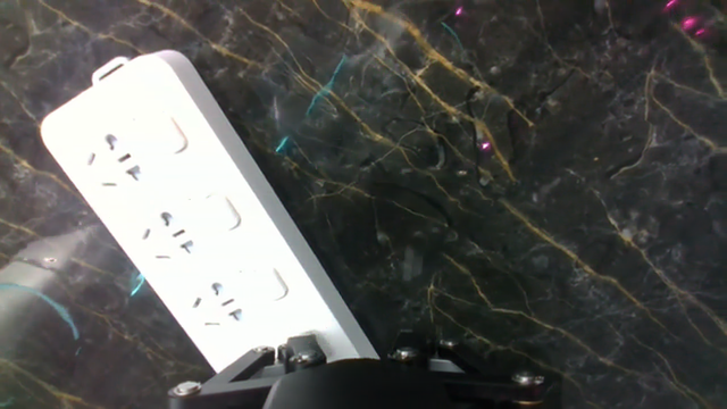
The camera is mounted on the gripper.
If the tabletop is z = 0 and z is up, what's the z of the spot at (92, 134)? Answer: It's 31 mm up.
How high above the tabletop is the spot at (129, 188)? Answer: It's 31 mm up.
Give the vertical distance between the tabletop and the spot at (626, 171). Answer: It's 0 mm up.
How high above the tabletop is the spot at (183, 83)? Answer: It's 29 mm up.
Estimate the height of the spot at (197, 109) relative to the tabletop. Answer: Its height is 30 mm.
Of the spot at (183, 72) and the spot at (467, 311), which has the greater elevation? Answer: The spot at (183, 72) is higher.
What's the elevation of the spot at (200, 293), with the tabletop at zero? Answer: Its height is 29 mm.
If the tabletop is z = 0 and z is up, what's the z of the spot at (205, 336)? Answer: Its height is 28 mm.
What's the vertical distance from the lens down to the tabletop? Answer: It's 246 mm up.
